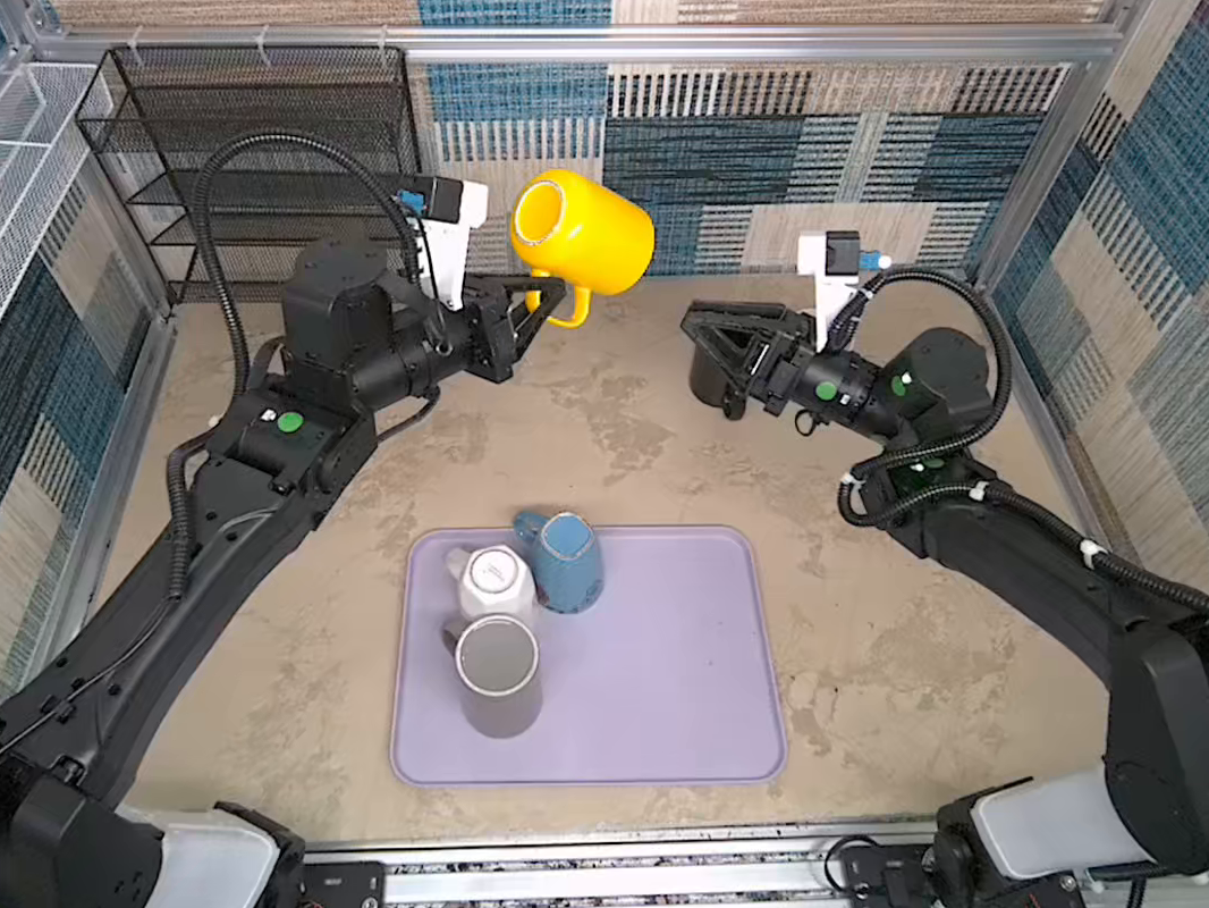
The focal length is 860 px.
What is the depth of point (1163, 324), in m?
0.921
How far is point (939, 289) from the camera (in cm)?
66.9
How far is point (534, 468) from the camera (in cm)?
104.5
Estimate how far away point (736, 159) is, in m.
1.128
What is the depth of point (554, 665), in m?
0.905
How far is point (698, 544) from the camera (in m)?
0.963
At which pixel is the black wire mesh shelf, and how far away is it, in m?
(218, 160), 0.539 m
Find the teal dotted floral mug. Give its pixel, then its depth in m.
(564, 551), 0.853 m
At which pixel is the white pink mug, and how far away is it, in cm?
(496, 578), 83.2 cm
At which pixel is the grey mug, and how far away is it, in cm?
(496, 656), 78.0 cm
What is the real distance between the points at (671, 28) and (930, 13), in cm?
29.0
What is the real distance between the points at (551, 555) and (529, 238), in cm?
34.5
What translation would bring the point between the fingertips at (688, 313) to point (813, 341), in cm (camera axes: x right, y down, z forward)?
8.9, 2.4, -4.9
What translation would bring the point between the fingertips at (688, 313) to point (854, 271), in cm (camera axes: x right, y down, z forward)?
11.8, -2.9, -5.9
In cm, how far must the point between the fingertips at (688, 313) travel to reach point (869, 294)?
14.2
